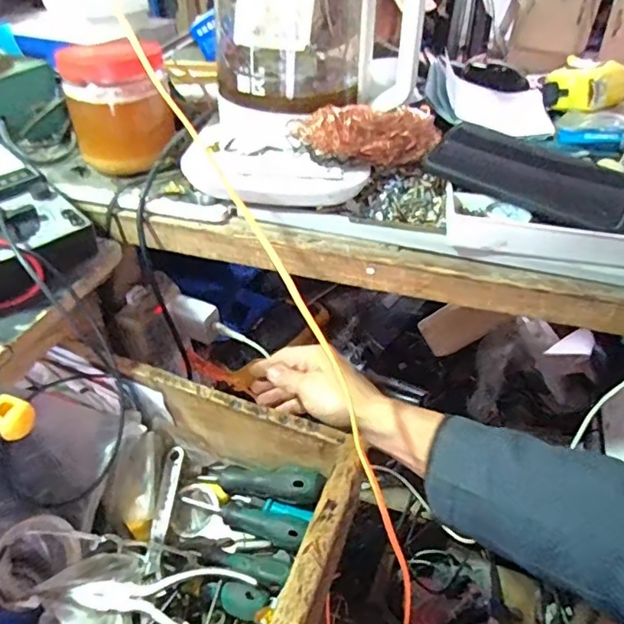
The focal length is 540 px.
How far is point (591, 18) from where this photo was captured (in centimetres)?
210.9

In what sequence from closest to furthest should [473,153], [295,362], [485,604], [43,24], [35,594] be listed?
1. [35,594]
2. [473,153]
3. [295,362]
4. [43,24]
5. [485,604]

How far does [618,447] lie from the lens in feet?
2.053

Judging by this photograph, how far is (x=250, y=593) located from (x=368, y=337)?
0.468 meters

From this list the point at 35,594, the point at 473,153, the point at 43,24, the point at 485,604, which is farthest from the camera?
the point at 485,604

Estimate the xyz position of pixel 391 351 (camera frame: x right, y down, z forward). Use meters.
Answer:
(0.119, 0.058, 0.804)

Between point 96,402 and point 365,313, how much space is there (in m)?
0.443

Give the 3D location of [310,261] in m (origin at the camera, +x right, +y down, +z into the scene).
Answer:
(-0.002, -0.043, 0.463)

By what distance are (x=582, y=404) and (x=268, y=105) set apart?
0.552 m

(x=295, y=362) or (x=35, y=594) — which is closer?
(x=35, y=594)

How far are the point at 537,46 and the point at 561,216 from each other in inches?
90.16

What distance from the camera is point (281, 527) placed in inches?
17.19

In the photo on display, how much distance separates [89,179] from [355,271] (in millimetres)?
283

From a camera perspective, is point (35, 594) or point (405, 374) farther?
point (405, 374)

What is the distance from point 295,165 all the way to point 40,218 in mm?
211

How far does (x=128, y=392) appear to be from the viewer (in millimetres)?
469

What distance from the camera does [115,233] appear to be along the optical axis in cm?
50.8

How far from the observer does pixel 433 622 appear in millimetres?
745

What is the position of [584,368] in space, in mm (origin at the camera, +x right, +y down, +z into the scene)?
(372, 77, 739)

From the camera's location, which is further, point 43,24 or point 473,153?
point 43,24

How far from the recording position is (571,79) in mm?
520

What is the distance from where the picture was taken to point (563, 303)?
410 mm

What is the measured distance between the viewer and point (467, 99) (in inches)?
22.70
